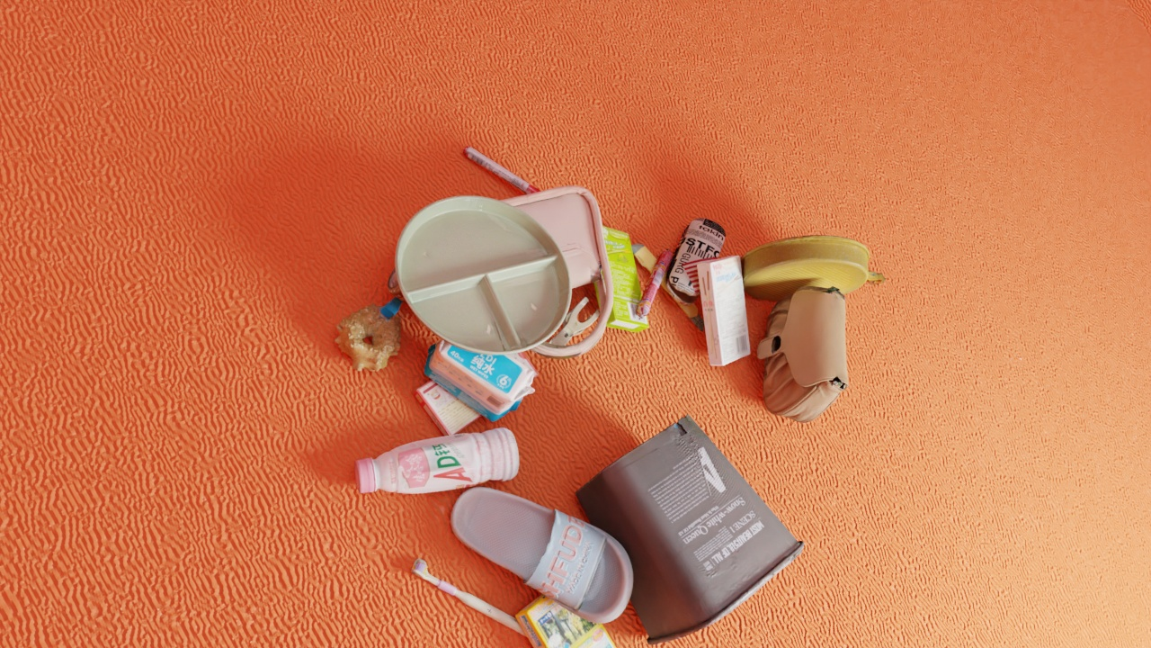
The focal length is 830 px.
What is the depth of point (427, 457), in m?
0.992
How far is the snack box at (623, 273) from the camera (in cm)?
122.6
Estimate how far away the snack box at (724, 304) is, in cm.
125.3
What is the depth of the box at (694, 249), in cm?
130.1
